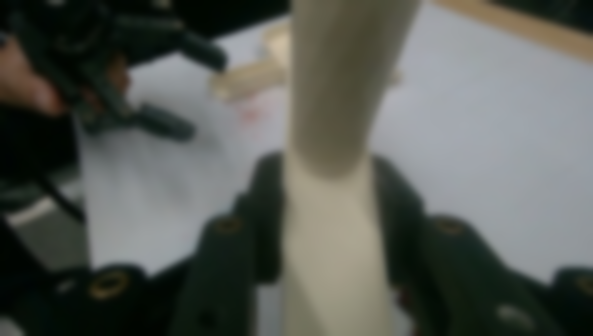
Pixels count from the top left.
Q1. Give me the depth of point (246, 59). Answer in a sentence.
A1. The depth of point (246, 59) is 0.384 meters.

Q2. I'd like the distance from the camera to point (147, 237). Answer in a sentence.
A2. The distance from the camera to point (147, 237) is 0.230 meters.

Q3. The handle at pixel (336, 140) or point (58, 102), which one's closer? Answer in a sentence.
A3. Of point (58, 102) and the handle at pixel (336, 140), the one in front from the camera's view is the handle at pixel (336, 140).

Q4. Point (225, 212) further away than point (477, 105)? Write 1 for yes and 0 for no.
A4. 0

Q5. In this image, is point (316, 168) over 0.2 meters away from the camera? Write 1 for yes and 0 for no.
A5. 0

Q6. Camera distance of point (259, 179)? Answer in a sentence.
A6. Seen from the camera, point (259, 179) lies at a depth of 0.090 meters.

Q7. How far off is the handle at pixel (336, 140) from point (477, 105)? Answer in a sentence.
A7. Point (477, 105) and the handle at pixel (336, 140) sit about 0.267 meters from each other.

